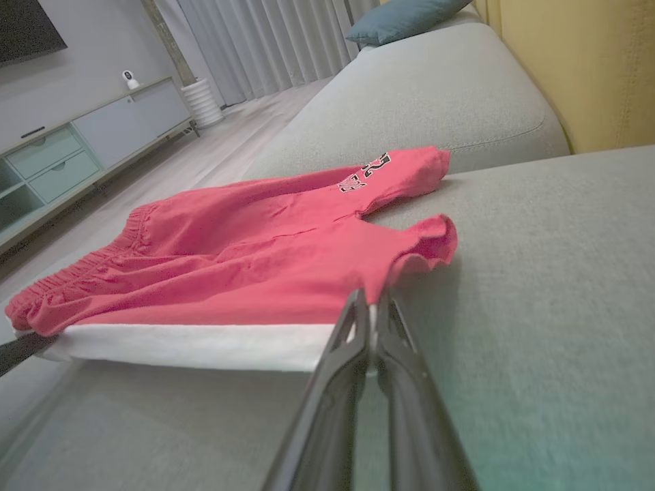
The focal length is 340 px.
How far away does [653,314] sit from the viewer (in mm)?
130

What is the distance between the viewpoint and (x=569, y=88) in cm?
44.2

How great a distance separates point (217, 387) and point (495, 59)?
815 mm

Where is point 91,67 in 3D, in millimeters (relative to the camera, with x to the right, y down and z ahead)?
(-1714, -1295, 2707)

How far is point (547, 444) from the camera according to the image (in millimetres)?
109

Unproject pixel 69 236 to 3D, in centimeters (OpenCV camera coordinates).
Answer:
(-141.4, -4.6, 200.3)

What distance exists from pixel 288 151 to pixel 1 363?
48.9 cm

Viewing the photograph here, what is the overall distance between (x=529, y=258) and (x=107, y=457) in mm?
260

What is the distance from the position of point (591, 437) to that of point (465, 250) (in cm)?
12.2

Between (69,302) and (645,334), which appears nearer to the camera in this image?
(645,334)

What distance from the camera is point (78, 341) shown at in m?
0.217

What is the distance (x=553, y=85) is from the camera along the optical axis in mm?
503

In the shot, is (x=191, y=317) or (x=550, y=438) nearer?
(x=550, y=438)

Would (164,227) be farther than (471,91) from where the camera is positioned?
No

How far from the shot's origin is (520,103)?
48.6cm

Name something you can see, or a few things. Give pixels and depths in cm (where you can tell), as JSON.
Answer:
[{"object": "leg hem", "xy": [370, 307]}, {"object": "low TV cabinet", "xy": [35, 164], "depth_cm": 199.7}, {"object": "yellow backrest", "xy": [649, 62], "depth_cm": 30.3}, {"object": "blue cushion", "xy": [404, 18], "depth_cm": 134.2}]

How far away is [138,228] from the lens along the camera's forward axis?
1.042 feet

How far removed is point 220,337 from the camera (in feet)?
0.520
